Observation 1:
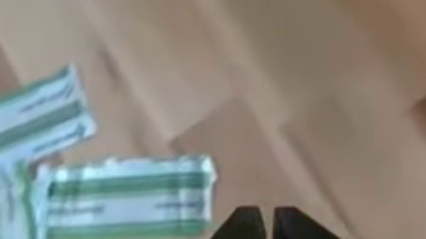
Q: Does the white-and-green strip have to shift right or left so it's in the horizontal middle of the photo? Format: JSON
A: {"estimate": "right"}
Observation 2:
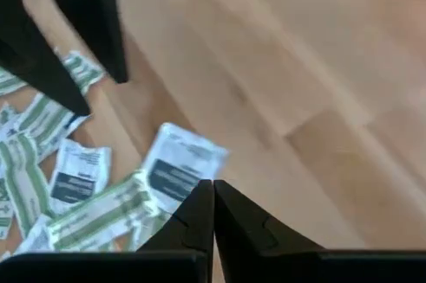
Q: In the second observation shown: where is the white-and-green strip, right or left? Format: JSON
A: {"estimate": "left"}
